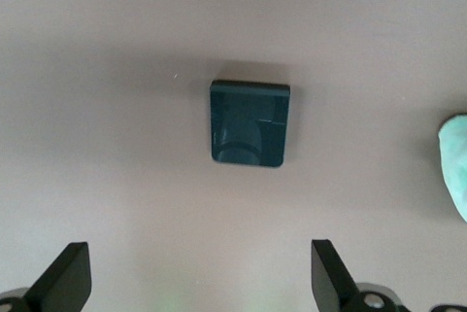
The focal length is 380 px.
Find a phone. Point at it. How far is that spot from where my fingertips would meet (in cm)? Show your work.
Where the fingertips would meet: at (200, 247), depth ≈ 16.4 cm
Phone: at (249, 122), depth ≈ 34.1 cm
Forward = object depth - fingertip depth = 34.1 - 16.4 = 17.7 cm
Right of the fingertips ≈ 3.2 cm
Down from the fingertips ≈ -4.8 cm
Distance = sqrt(forward^2 + right^2 + down^2) = sqrt(17.7^2 + 3.2^2 + (-4.8)^2) = 18.6 cm
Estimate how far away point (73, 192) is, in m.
0.444
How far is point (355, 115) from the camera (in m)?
0.335
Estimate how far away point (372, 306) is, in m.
0.101
